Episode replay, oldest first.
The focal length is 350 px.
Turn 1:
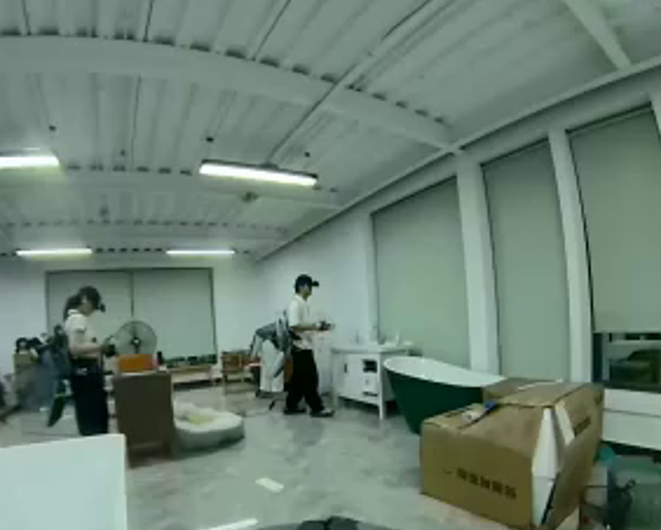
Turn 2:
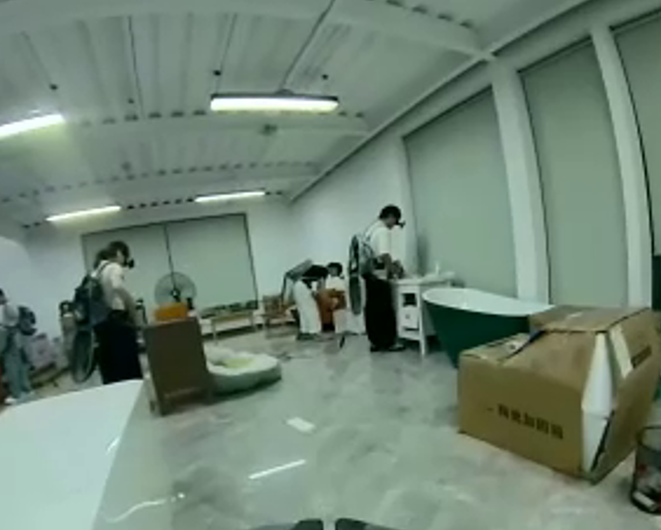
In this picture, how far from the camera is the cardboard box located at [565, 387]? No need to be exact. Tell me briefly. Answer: About 1.2 m from the camera.
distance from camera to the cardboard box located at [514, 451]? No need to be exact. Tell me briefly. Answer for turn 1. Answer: About 1.3 m.
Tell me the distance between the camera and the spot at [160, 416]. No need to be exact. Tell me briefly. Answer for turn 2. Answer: Depth: 2.6 m.
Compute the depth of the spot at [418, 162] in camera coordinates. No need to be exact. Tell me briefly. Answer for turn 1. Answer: Somewhere near 3.8 m.
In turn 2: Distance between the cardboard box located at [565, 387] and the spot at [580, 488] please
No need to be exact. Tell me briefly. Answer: Close to 0.4 m.
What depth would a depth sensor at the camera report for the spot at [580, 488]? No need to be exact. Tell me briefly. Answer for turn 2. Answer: Estimated at 1.1 m.
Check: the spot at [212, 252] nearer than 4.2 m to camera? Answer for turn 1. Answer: no
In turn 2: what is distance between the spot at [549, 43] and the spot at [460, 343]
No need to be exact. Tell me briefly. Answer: Looks like 2.6 m.
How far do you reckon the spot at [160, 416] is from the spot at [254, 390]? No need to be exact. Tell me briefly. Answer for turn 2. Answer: They're about 0.9 m apart.
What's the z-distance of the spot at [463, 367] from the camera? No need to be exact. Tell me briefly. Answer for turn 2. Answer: That's 1.8 m.
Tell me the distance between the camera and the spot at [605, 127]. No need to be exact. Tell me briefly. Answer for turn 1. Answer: Approximately 2.5 m.
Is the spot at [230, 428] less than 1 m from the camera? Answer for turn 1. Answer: no
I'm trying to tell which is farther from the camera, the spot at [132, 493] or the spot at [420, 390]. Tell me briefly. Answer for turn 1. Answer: The spot at [420, 390] is farther.
